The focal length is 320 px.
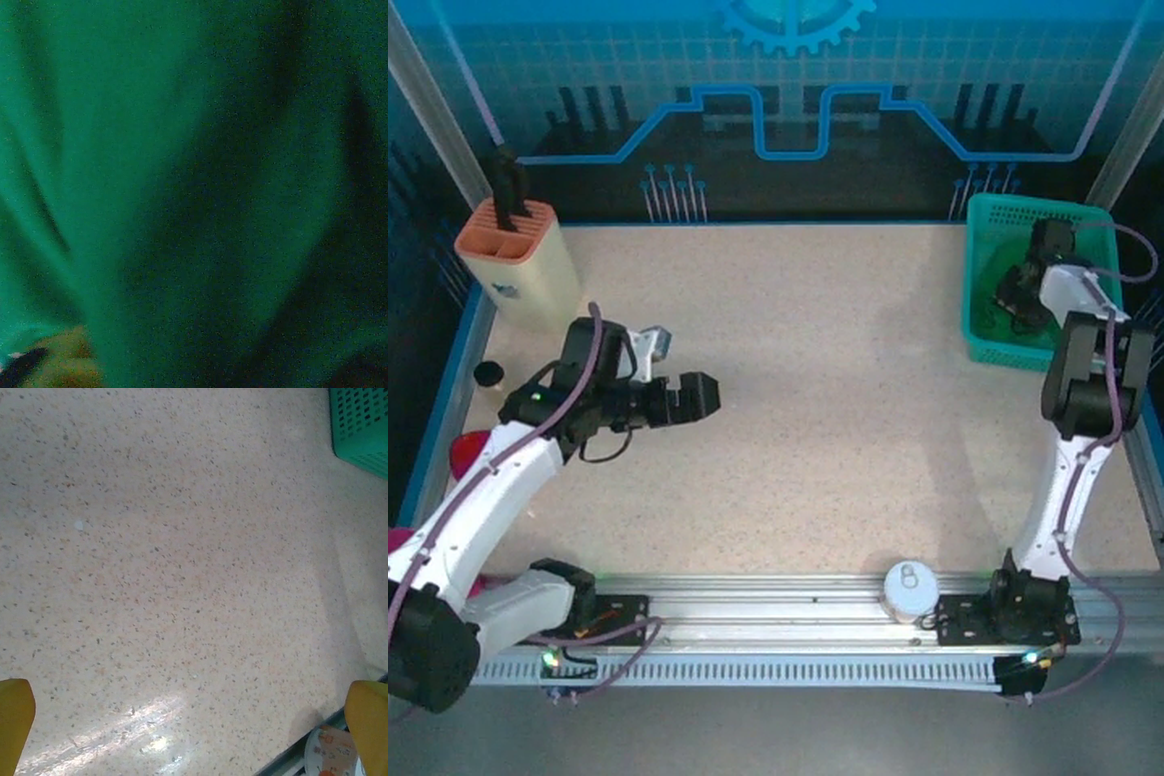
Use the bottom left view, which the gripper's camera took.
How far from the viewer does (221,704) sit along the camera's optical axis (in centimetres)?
32.1

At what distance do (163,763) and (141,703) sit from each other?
0.193 feet

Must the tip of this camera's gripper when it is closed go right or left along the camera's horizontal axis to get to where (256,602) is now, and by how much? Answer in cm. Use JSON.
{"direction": "right", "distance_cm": 7.4}

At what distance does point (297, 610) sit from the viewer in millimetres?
407

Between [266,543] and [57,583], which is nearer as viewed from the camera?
[57,583]

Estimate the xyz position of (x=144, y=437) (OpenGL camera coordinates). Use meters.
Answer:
(-0.046, 0.134, -0.290)

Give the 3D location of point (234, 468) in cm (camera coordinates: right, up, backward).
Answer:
(4.5, 12.9, -35.9)

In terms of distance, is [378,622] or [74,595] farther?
[378,622]

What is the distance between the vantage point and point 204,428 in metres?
0.34

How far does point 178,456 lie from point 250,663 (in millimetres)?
232

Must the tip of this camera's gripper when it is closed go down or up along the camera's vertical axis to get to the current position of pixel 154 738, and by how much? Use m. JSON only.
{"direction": "down", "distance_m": 0.103}

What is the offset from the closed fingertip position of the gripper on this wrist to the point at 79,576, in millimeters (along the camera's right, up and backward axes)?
(-88, 38, -152)

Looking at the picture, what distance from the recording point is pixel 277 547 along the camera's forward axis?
1.292ft

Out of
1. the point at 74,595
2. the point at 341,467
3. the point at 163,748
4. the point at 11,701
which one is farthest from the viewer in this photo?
the point at 341,467

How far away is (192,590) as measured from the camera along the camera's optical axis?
1.018 feet

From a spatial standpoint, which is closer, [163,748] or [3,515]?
[3,515]

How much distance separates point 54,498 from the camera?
23.8cm

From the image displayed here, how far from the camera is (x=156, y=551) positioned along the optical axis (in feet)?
0.95

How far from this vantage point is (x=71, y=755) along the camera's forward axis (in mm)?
231

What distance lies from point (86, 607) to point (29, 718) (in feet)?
0.53

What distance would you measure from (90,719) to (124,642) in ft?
0.21

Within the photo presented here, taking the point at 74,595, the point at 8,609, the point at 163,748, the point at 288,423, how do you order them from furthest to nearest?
1. the point at 288,423
2. the point at 163,748
3. the point at 74,595
4. the point at 8,609

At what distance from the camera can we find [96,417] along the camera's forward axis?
263 mm

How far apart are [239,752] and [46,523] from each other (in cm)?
29.2

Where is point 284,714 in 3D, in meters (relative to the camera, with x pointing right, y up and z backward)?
(0.107, -0.159, -0.377)

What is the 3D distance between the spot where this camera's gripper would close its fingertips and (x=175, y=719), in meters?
0.21

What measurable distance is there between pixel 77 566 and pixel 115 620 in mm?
54
